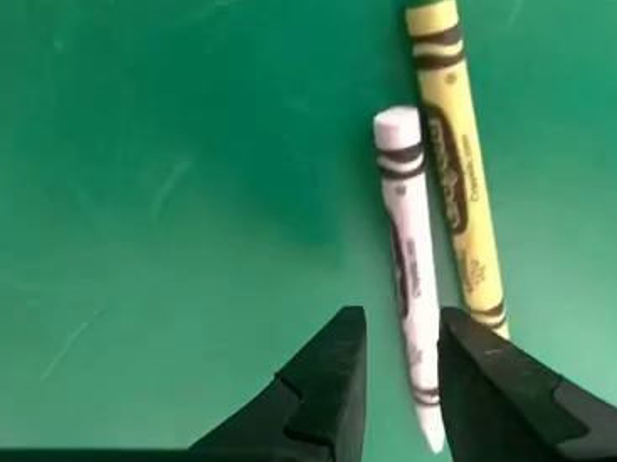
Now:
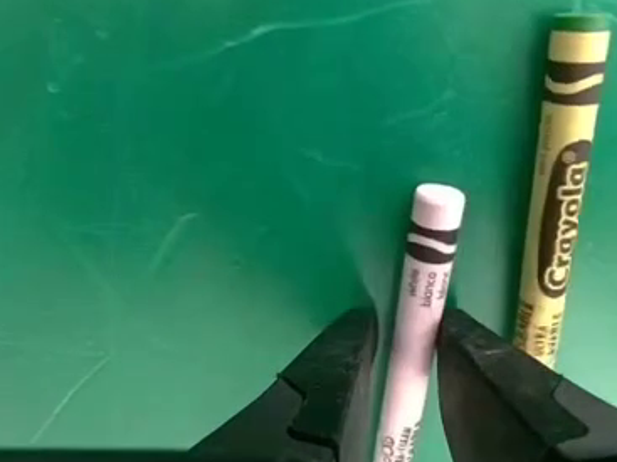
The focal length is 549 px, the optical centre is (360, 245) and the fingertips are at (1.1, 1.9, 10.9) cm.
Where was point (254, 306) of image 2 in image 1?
[245, 249]
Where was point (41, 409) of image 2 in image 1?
[46, 353]
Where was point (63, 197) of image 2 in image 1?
[69, 149]
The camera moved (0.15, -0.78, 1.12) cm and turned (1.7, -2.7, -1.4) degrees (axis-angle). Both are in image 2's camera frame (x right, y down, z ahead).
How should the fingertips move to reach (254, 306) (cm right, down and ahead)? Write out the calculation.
Match in image 1: (245, 249)
Lens distortion: small
Without the rotation = (245, 249) rotated by (-1.7, 2.7, 1.4) degrees = (271, 263)
Parallax in y = 263 - 306 = -43 px
Pixels from centre = 263 - 245 = 18 px
Depth = (focal length * move down - pixels from centre * move ahead) / parallax = (549 * (-0.78) - 18 * 1.12) / (-43) = (-428.22 - 20.16) / (-43) = -448.38 / (-43) = 10.4 cm
Right of the camera = (x - centre x) * depth / focal length = (254 - 360) * 10.4 / 549 = -2.0 cm
Down from the camera = (y - centre y) * depth / focal length = (306 - 245) * 10.4 / 549 = 1.2 cm
Offset = (right, down, depth) - fingertips = (-2.0, 1.2, 10.4) - (1.1, 1.9, 10.9) = (-3.1, -0.7, -0.5) cm
Between the fingers? maybe
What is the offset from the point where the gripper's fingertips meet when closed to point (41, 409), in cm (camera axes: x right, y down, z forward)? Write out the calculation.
Match in image 1: (46, 353)
Lens distortion: small
Without the rotation = (46, 353) rotated by (-1.7, 2.7, 1.4) degrees = (75, 360)
Parallax in y = 360 - 409 = -49 px
Pixels from centre = 360 - 245 = 115 px
Depth = (focal length * move down - pixels from centre * move ahead) / parallax = (549 * (-0.78) - 115 * 1.12) / (-49) = (-428.22 - 128.8) / (-49) = -557.02 / (-49) = 11.4 cm
Right of the camera = (x - centre x) * depth / focal length = (41 - 360) * 11.4 / 549 = -6.6 cm
Down from the camera = (y - centre y) * depth / focal length = (409 - 245) * 11.4 / 549 = 3.4 cm
Offset = (right, down, depth) - fingertips = (-6.6, 3.4, 11.4) - (1.1, 1.9, 10.9) = (-7.7, 1.5, 0.5) cm
Between the fingers? no
